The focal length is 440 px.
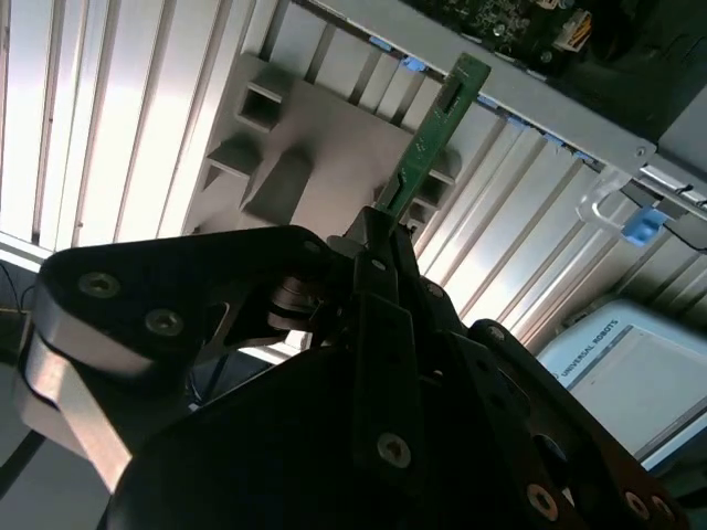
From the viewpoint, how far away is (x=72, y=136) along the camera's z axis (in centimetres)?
39.3

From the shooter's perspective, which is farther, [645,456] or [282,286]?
[645,456]

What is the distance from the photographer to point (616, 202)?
0.253 meters

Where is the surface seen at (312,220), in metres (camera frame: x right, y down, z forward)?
(-0.038, -0.039, 0.413)

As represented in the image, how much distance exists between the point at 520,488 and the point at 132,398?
0.063 meters

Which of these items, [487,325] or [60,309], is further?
[487,325]

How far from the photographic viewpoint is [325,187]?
15.62 inches

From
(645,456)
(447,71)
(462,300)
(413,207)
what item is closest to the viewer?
(447,71)

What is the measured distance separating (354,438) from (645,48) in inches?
11.31

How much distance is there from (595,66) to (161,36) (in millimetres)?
323

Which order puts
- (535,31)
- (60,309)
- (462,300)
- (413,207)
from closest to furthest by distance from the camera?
(60,309) → (535,31) → (413,207) → (462,300)

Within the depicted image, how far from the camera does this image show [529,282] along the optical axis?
17.40 inches

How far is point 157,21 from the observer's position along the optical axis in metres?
0.340

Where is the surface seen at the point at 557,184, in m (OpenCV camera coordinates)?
(0.183, -0.068, 0.388)

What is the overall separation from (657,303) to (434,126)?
40.9cm

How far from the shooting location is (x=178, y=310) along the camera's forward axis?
7.8cm

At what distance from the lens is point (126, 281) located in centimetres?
7.8

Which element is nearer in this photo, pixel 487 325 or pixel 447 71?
pixel 487 325

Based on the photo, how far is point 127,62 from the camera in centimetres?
35.7

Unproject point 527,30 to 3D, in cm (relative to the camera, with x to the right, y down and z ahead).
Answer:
(12.7, -16.7, 31.2)

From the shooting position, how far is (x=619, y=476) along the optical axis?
86 millimetres

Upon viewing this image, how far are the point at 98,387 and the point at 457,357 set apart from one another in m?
0.069

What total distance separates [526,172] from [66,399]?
1.264 feet
